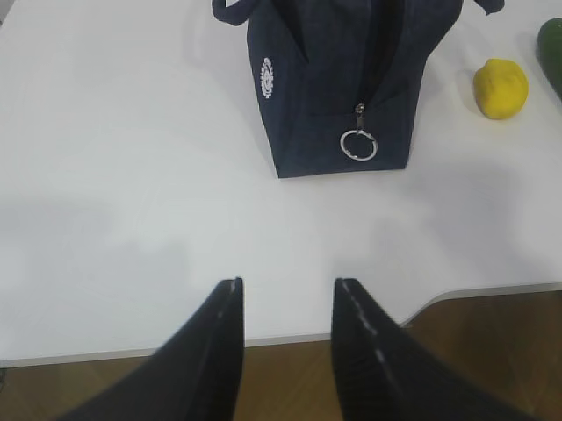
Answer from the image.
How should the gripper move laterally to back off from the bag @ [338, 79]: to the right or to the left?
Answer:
left
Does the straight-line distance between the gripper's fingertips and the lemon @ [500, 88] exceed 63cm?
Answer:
nope
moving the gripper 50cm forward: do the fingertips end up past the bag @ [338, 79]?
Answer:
yep
